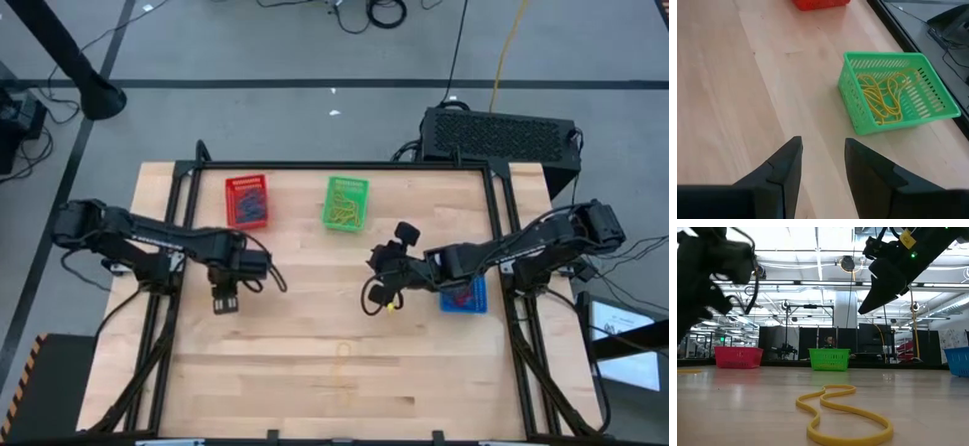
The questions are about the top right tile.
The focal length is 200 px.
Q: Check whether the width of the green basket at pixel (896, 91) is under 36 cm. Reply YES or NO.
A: YES
